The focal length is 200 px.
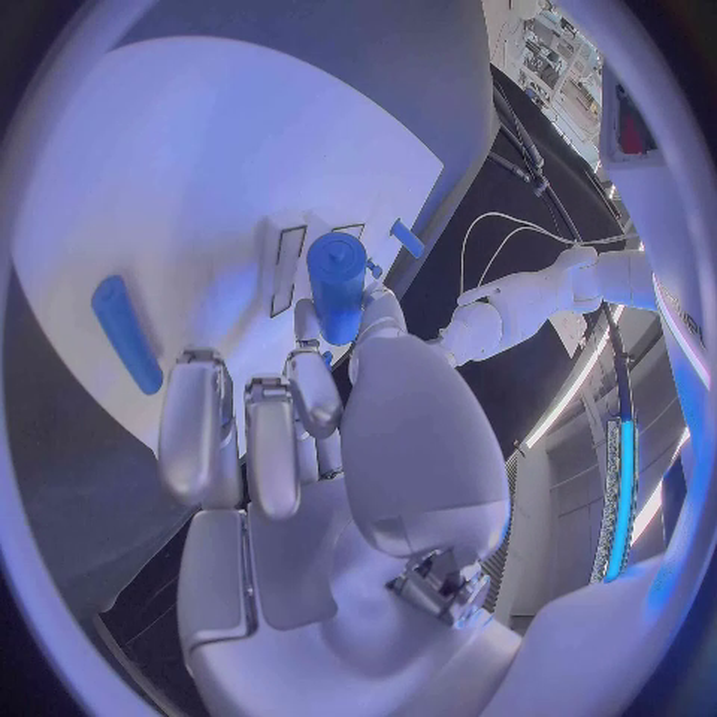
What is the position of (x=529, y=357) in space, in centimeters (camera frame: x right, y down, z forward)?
(93.8, 0.0, 81.4)

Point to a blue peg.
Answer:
(123, 333)

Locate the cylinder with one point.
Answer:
(339, 286)

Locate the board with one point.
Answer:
(194, 166)

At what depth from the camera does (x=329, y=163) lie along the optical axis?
0.096 metres

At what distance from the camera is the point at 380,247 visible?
0.236 meters

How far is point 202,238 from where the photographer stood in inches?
2.65

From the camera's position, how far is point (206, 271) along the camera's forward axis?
0.079 meters

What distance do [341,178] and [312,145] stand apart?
0.113 ft

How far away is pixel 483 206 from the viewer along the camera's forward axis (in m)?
0.514

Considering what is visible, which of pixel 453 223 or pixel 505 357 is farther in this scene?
pixel 505 357

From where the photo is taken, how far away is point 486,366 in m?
0.933

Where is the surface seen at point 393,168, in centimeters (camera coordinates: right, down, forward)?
(3.7, -13.3, 14.5)

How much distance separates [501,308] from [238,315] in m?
0.396

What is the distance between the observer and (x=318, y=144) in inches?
3.21

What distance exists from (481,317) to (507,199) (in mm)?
488

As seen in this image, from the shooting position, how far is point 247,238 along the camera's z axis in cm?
8.8

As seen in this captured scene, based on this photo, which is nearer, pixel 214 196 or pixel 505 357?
pixel 214 196

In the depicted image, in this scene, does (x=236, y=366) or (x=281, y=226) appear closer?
(x=281, y=226)

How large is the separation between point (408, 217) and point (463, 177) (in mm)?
285
